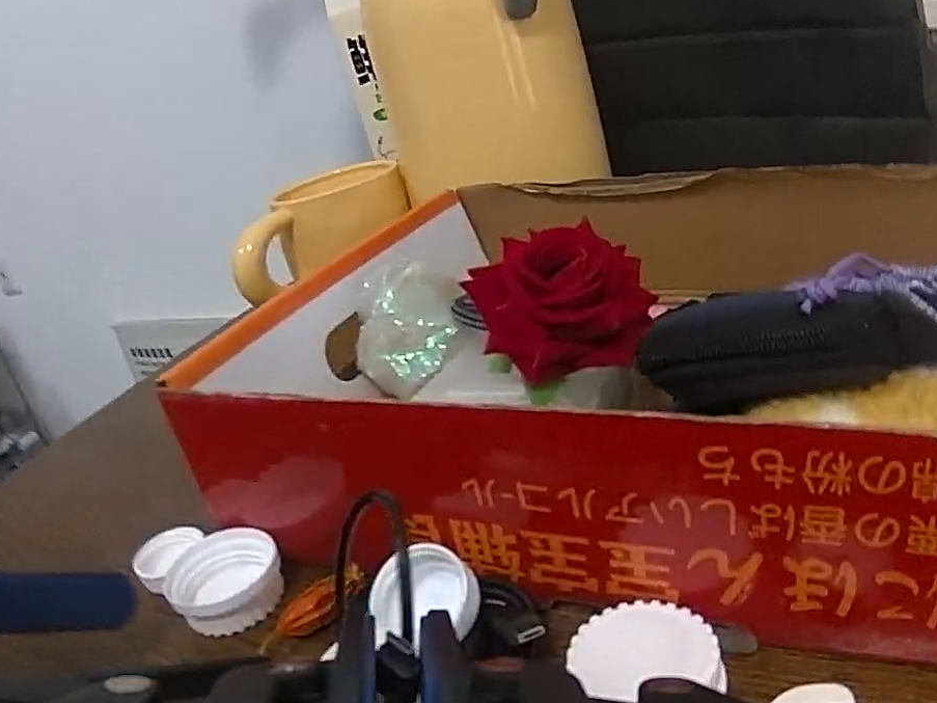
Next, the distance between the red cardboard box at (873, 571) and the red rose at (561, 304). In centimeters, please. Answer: Somewhere around 11.8 centimeters.
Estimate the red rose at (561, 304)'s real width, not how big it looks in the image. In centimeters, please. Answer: Roughly 5.1 centimeters.
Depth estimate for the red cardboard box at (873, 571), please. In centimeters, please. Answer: 14.9 centimeters.
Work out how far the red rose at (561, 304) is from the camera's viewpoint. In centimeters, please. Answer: About 22.4 centimeters from the camera.
